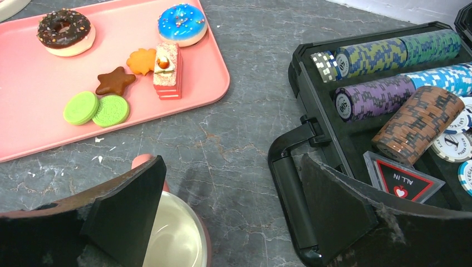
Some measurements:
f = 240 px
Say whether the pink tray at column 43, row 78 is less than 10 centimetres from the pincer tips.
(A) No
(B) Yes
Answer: A
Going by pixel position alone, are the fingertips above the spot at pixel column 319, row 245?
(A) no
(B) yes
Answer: B
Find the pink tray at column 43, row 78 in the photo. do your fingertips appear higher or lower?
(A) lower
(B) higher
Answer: A
